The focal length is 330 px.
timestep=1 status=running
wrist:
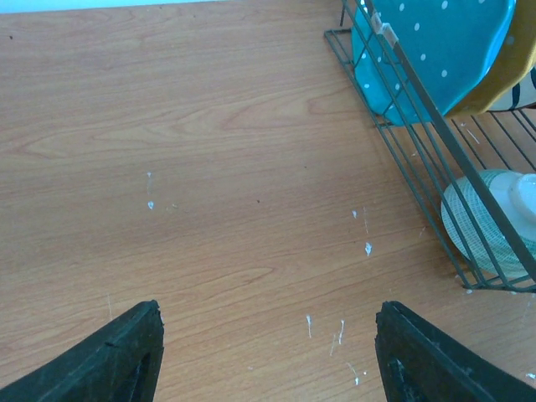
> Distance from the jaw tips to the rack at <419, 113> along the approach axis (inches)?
9.6 inches along the approach axis.
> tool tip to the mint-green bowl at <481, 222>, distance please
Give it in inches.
The mint-green bowl at <481, 222> is 11.0 inches away.
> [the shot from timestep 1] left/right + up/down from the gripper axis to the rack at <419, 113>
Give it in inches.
Roughly 5.6 inches right and 0.7 inches up.
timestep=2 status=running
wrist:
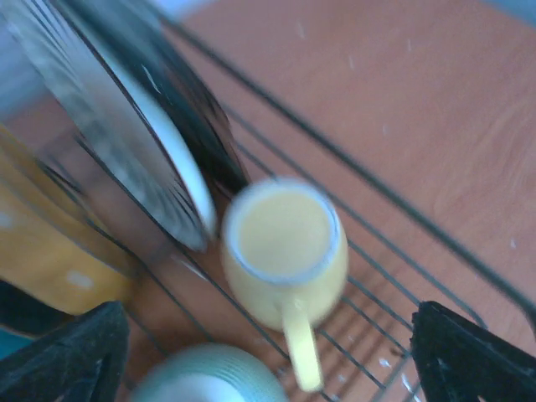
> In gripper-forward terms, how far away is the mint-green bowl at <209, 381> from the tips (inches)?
About 2.3 inches, forward only.
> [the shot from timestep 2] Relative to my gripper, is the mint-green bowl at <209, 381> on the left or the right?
Left!
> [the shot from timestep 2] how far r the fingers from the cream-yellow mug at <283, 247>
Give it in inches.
The cream-yellow mug at <283, 247> is 2.6 inches away.
